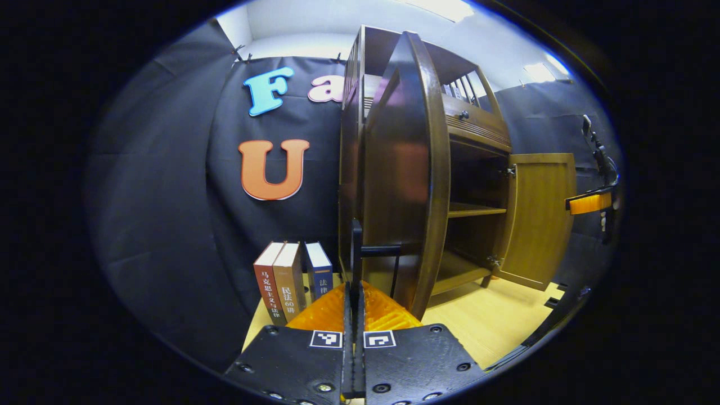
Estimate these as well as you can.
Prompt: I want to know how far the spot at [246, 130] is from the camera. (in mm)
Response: 638 mm

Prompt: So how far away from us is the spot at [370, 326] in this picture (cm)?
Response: 7.4 cm

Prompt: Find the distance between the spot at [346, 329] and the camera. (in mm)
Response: 71 mm

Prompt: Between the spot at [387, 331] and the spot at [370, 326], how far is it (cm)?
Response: 1.3 cm

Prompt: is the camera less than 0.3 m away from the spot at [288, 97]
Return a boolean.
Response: false

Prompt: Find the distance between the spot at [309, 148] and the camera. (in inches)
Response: 29.4 in

